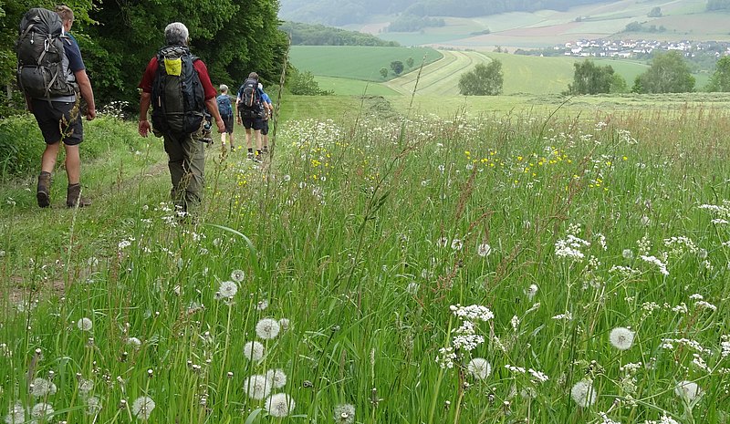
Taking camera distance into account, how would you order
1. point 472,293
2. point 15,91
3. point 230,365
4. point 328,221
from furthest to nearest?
1. point 15,91
2. point 328,221
3. point 472,293
4. point 230,365

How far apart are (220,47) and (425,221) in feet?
105

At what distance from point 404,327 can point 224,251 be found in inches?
61.8

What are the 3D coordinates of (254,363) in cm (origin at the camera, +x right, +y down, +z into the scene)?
(-41, 56, 245)

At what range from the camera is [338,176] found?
6785 mm

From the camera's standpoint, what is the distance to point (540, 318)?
339 cm

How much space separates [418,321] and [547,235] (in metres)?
2.63

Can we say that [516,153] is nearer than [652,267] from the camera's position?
No

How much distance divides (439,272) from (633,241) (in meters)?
1.65

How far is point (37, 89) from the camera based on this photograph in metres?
7.39

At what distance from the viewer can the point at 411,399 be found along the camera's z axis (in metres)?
2.47

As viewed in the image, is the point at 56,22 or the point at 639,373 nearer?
the point at 639,373

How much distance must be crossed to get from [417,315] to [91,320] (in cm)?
153

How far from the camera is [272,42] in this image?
40312 millimetres

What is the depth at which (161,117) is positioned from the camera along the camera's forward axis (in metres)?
6.95

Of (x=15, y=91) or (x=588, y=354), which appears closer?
(x=588, y=354)

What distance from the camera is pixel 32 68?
7.35 meters

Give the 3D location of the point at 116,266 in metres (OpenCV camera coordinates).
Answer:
(-0.93, 0.21, 2.49)

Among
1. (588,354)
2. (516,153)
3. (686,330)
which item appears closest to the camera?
(686,330)

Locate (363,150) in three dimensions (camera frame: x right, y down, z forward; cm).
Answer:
(-2, -76, 827)

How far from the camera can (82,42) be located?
15.5 metres

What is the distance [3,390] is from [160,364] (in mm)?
503

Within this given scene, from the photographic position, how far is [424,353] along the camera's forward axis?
2770 mm
